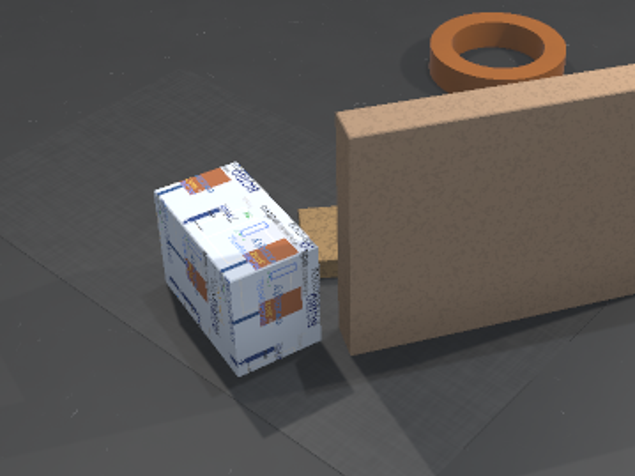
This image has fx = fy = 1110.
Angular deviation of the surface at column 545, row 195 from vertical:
0 deg
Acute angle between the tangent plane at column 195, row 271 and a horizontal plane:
90 deg
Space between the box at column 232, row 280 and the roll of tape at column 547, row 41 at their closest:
247 millimetres
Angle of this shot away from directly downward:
51 deg
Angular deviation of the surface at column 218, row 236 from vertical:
90 deg
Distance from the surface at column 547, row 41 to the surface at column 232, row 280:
418 millimetres
